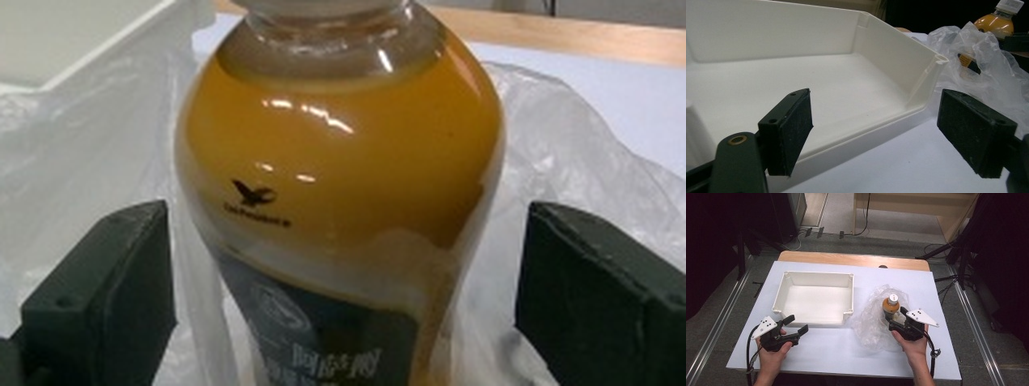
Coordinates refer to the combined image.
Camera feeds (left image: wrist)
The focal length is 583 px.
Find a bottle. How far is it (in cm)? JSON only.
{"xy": [345, 171], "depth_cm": 7.2}
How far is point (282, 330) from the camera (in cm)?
9.6
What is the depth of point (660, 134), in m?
0.29
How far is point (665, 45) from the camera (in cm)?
39.3
